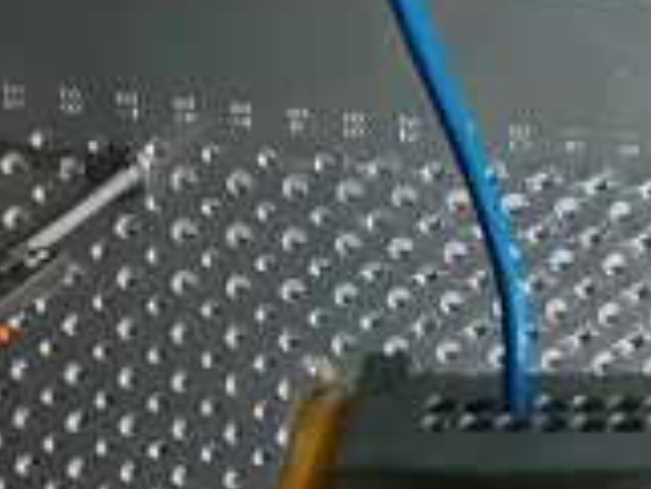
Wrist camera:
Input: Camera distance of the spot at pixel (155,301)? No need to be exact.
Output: around 0.47 metres
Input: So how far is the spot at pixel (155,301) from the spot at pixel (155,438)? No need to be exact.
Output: around 0.06 metres
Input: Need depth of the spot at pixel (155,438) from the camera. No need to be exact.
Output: around 0.49 metres
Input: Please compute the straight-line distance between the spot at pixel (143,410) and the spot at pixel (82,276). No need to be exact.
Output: around 0.06 metres
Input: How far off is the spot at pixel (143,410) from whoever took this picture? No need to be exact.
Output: around 0.49 metres
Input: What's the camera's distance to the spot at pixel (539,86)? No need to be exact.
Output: around 0.43 metres
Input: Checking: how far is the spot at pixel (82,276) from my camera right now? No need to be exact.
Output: around 0.48 metres
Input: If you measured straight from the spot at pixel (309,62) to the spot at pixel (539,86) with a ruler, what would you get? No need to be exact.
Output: around 0.08 metres
